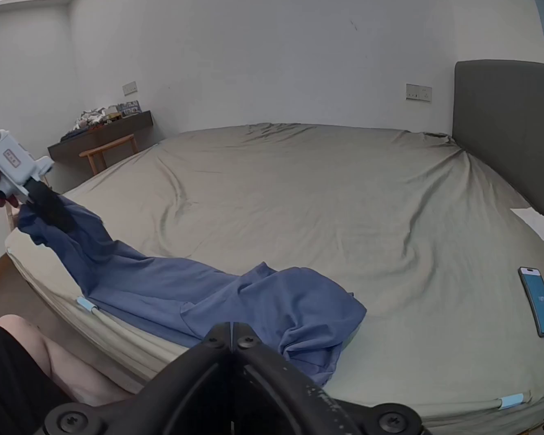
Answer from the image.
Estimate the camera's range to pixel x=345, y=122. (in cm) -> 137.9cm
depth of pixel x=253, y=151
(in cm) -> 98.9cm
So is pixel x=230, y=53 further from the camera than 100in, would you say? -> No
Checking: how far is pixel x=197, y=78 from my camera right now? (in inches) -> 56.5in
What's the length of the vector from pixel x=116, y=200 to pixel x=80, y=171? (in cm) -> 187.7cm
